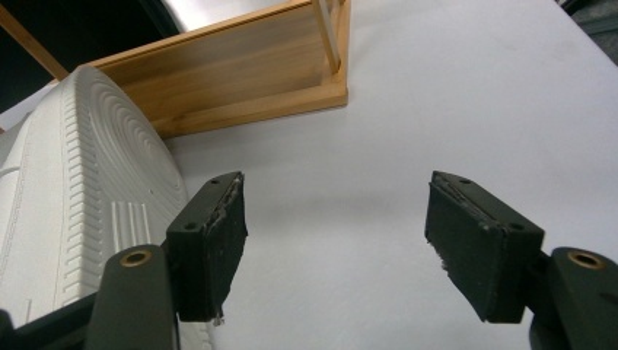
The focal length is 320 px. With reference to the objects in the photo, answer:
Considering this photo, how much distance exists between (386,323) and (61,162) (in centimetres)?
16.6

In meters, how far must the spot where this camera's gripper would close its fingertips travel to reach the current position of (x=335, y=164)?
0.11

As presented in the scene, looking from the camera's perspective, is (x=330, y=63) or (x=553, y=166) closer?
(x=553, y=166)

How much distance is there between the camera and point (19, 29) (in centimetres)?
44.9

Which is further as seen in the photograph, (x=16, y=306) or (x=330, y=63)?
(x=330, y=63)

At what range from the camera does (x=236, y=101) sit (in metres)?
0.30

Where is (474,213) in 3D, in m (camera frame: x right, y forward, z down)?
(0.041, 0.078, 0.010)

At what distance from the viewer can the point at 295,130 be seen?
0.839 feet

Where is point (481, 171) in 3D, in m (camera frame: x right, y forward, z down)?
(0.100, 0.182, -0.002)

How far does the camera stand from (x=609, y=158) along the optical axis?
165 millimetres

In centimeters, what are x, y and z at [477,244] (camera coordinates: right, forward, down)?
(4.1, 7.6, 1.7)

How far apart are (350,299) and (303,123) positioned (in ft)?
0.48

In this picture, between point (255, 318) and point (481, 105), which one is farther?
point (481, 105)

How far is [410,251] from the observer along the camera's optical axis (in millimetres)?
166

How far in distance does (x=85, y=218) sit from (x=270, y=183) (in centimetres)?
12.1

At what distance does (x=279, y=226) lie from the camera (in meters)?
0.20

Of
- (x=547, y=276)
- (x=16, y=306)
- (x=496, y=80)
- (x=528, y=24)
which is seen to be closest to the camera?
(x=547, y=276)

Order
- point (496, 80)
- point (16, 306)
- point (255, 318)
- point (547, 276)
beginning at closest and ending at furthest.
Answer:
1. point (547, 276)
2. point (16, 306)
3. point (255, 318)
4. point (496, 80)

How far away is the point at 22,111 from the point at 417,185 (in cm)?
60.2

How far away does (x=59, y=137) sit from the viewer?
151 millimetres

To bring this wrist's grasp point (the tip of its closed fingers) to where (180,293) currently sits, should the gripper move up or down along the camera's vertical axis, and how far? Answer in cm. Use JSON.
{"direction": "down", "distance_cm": 1.9}

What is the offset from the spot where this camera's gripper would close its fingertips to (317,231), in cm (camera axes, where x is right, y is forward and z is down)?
(-0.4, 7.9, 2.8)

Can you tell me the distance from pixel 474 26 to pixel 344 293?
0.818 ft

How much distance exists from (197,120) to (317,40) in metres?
0.15

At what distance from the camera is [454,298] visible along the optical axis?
0.15 m

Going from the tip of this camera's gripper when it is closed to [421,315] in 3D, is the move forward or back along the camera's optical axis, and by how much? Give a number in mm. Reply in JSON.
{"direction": "forward", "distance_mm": 34}

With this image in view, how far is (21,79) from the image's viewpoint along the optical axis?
4.007ft
